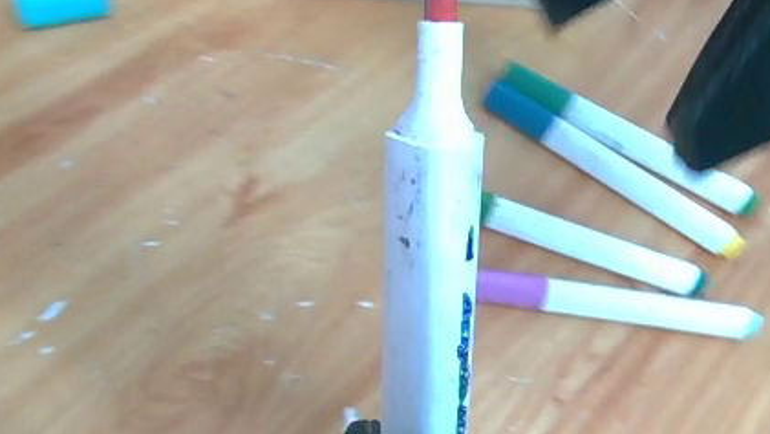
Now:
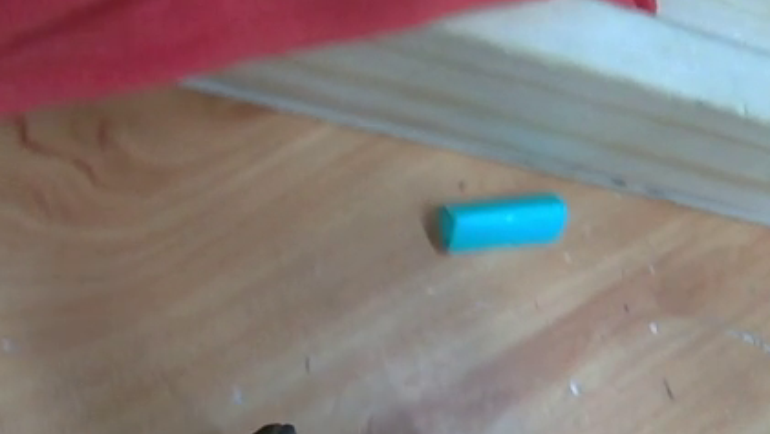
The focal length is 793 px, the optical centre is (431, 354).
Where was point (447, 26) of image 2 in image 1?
out of view
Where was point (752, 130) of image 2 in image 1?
out of view
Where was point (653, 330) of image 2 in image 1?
[206, 60]
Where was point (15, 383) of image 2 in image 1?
out of view
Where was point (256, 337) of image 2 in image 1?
out of view
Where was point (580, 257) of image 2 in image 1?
[137, 24]
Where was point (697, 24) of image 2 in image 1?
out of view
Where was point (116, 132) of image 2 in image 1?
out of view
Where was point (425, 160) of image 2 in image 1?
out of view
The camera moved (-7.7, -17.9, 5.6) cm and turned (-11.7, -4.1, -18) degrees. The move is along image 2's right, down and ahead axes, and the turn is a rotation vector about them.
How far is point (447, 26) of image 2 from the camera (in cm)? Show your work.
In image 1: out of view, so can't triangulate
Estimated depth ≈ 14.5 cm
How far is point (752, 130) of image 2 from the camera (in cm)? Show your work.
In image 1: out of view, so can't triangulate
Estimated depth ≈ 17.0 cm
